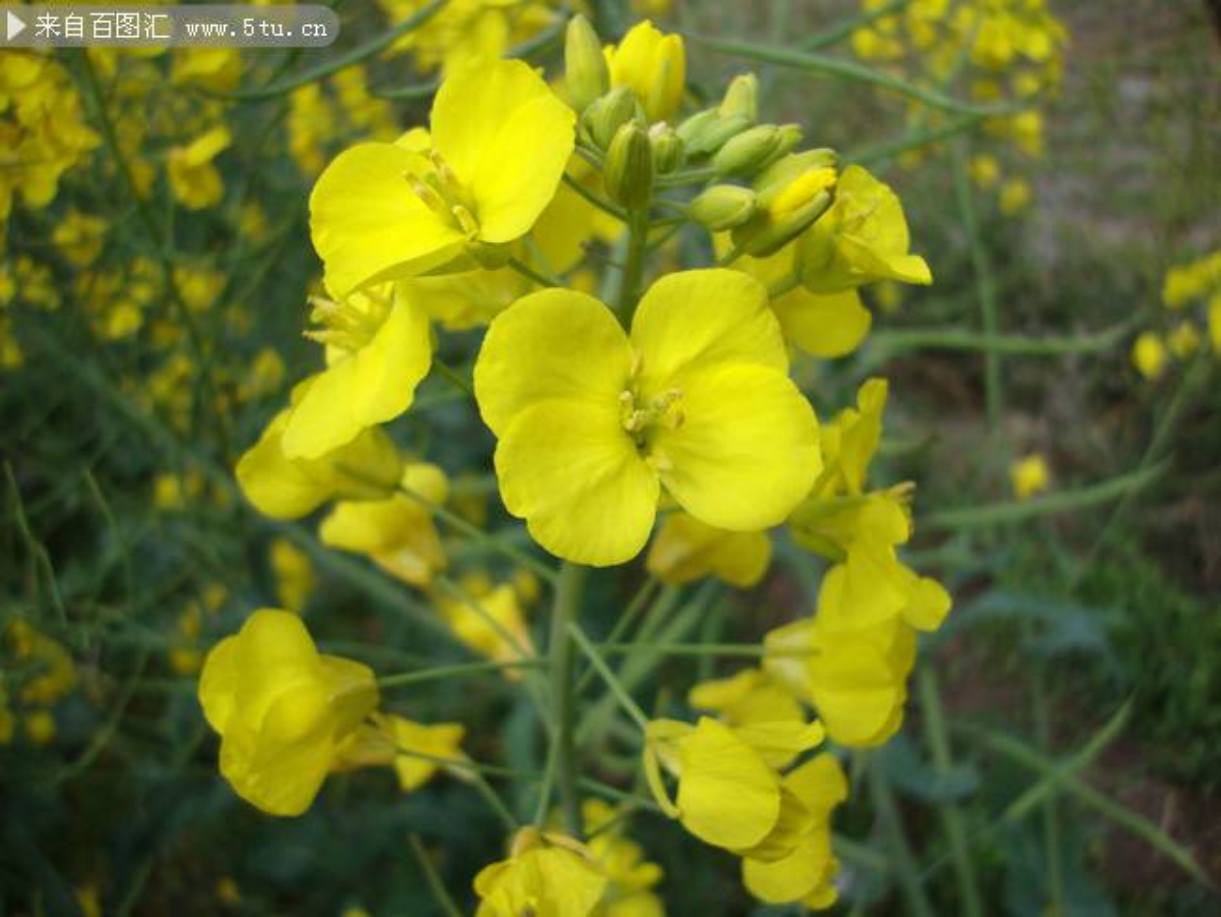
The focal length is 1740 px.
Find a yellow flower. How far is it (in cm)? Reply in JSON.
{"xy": [645, 414], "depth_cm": 11.5}
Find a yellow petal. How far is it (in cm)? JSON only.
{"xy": [504, 143], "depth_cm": 11.6}
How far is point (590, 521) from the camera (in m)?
0.11
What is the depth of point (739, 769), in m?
0.12
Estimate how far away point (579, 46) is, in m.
0.12
